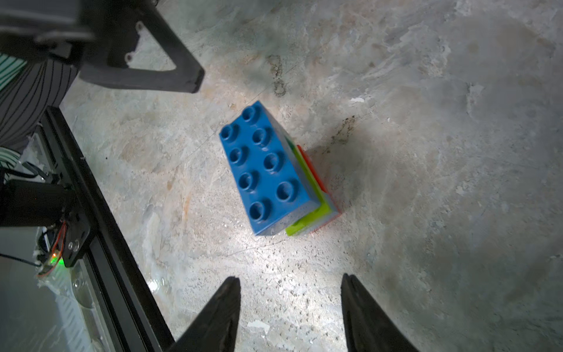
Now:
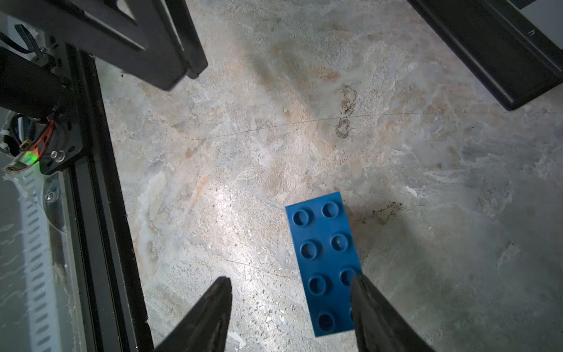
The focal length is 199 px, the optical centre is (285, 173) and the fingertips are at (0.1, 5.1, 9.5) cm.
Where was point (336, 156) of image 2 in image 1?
[283, 113]
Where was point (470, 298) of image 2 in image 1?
[459, 157]
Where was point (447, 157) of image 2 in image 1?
[375, 54]
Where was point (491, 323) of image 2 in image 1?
[492, 169]
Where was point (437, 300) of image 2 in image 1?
[427, 179]
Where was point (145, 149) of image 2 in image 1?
[137, 202]
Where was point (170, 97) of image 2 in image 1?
[143, 151]
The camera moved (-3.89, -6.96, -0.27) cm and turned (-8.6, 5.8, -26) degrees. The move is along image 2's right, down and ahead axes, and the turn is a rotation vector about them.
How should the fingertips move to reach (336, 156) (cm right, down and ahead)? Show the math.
Match in image 1: (283, 113)
Lens distortion: small
With the camera's turn undone = (283, 113) rotated by (8.6, -5.8, 26) degrees = (298, 81)
Shift in y = 81 - 156 = -75 px
Pixels from centre = 81 - 173 = -92 px
Depth = (focal length × move down - pixels from centre × move ahead) / shift = (199 × (-6.96) - (-92) × (-0.27)) / (-75) = (-1385.04 - 24.84) / (-75) = -1409.88 / (-75) = 18.8 cm
Right of the camera = (x - centre x) × depth / focal length = (336 - 285) × 18.8 / 199 = 4.8 cm
Down from the camera = (y - centre y) × depth / focal length = (156 - 173) × 18.8 / 199 = -1.6 cm
From the fingertips = (right, down, depth) - fingertips = (4.8, -1.6, 18.8) - (0.1, 5.1, 9.5) = (4.7, -6.7, 9.3) cm
Between the fingers? no
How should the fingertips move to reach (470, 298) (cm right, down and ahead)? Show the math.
Match in image 1: (459, 157)
Lens distortion: small, but non-square pixels can throw off triangulation
Depth by eye ≈ 15.3 cm
Right of the camera ≈ 14.3 cm
Down from the camera ≈ 9.0 cm
From the fingertips = (right, down, depth) - fingertips = (14.3, 9.0, 15.3) - (0.1, 5.1, 9.5) = (14.2, 3.9, 5.8) cm
Between the fingers? no
